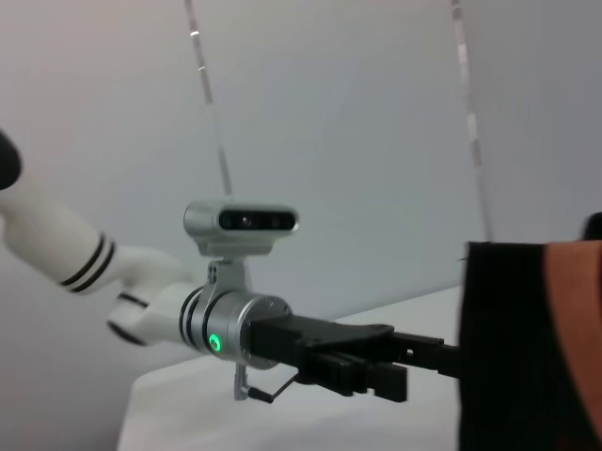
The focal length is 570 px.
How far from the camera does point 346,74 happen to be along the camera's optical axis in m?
0.86

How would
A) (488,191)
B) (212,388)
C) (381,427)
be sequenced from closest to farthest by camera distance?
(381,427) < (212,388) < (488,191)

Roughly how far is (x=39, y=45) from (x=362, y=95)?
0.46 metres

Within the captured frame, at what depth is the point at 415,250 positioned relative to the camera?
36.50 inches

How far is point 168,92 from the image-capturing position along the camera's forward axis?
81.3cm

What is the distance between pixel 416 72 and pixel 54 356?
68.6 cm

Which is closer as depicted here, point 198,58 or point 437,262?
point 198,58

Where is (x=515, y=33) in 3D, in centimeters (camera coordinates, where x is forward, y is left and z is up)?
(87.3, -31.6, 29.4)

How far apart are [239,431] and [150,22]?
554mm

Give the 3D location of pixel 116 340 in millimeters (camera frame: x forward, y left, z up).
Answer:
(859, 286, -171)

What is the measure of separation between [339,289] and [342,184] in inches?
6.68

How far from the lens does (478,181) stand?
927 mm

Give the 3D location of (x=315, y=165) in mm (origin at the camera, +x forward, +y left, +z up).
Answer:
(871, -13, 94)

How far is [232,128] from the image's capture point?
83.9 cm

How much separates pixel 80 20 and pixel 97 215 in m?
0.27

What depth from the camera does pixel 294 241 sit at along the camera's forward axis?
2.903 feet

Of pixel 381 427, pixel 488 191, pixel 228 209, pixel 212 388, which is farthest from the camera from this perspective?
pixel 488 191

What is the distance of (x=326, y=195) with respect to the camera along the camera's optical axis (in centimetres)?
88.2

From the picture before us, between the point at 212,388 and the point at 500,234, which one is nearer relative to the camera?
the point at 212,388

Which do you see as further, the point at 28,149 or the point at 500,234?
the point at 500,234

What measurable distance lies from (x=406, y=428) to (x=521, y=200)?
1.609 feet

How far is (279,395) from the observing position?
712 millimetres

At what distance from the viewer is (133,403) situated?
78.4cm
